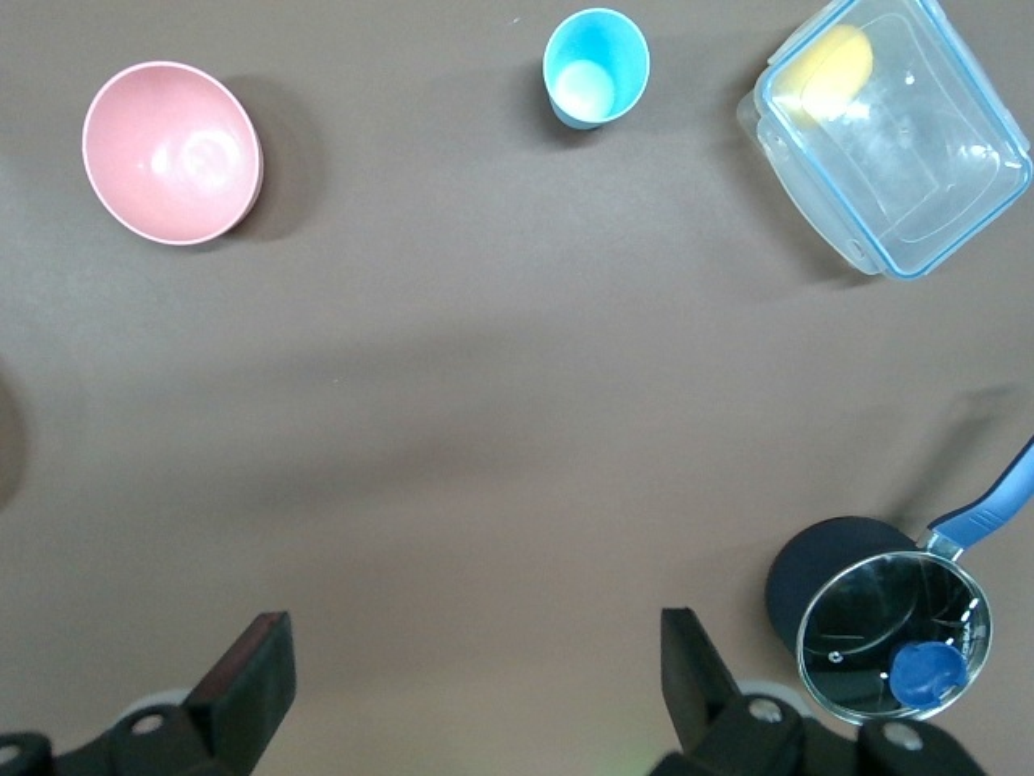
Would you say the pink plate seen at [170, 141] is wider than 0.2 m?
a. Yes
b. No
b.

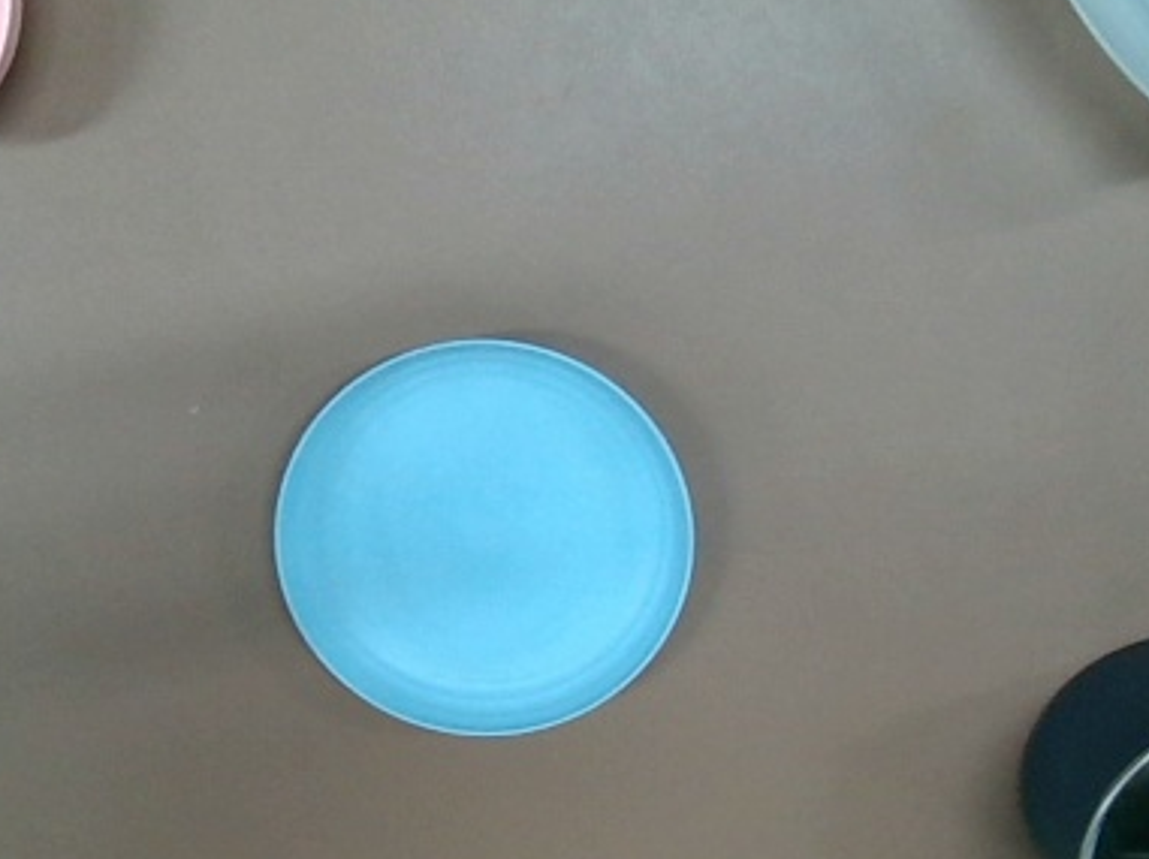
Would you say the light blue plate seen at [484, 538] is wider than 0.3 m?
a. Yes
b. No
b.

